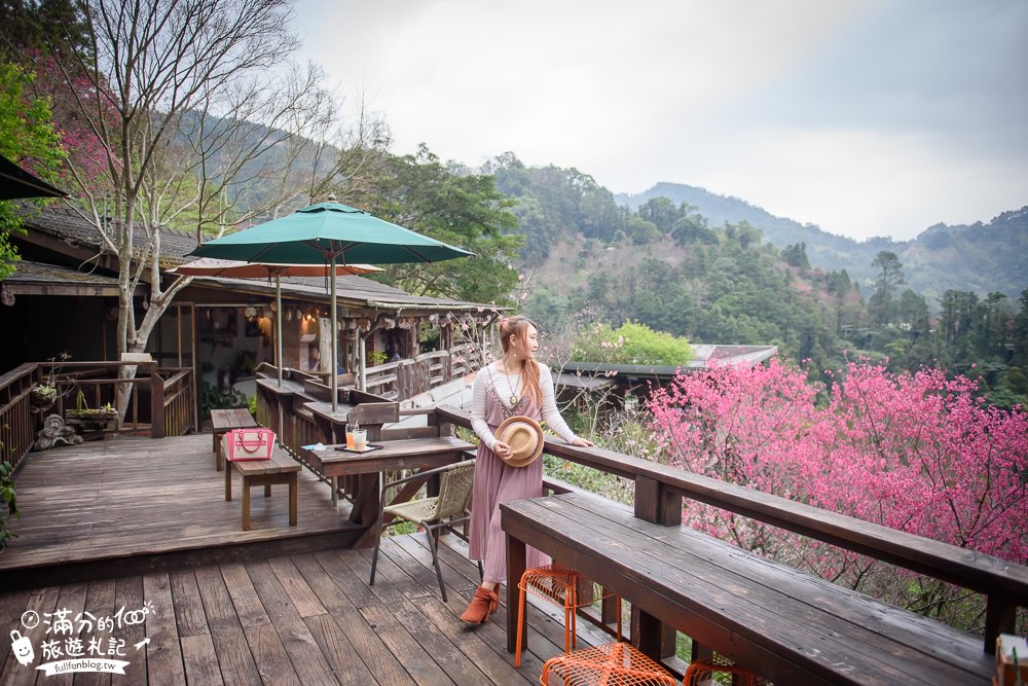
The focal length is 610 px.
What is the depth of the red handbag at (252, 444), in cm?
450.4
